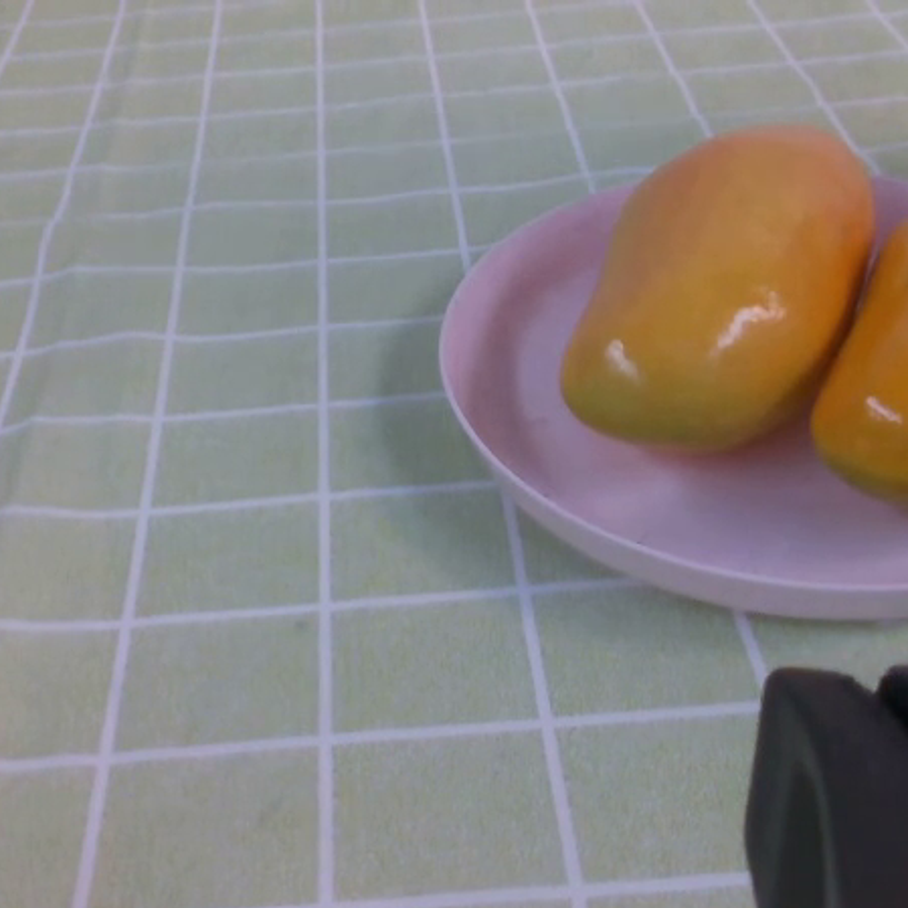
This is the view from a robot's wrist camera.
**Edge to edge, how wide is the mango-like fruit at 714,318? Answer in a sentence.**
Measured across, the mango-like fruit at 714,318 comes to 63 millimetres.

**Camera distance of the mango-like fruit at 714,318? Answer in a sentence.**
The distance between the lens and the mango-like fruit at 714,318 is 285 millimetres.

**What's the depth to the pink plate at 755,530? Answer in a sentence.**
In this image, the depth of the pink plate at 755,530 is roughly 295 millimetres.

